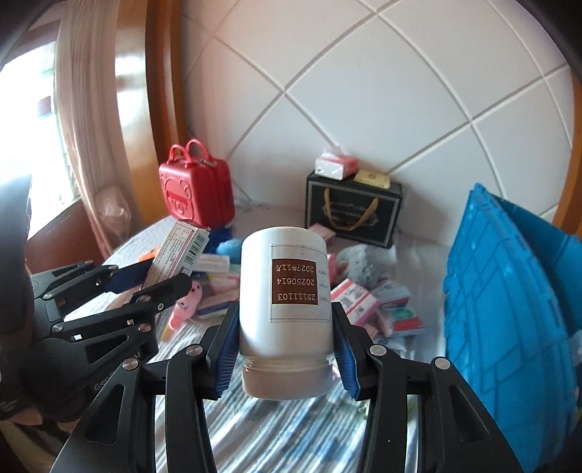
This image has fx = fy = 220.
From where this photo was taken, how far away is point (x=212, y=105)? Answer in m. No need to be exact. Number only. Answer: 0.71
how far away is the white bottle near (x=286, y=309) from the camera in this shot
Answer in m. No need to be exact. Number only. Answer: 0.09
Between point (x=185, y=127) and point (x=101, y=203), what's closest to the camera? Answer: point (x=185, y=127)
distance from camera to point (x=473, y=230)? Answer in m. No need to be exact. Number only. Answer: 0.29
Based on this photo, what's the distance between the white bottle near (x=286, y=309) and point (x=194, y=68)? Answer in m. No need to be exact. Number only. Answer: 0.99
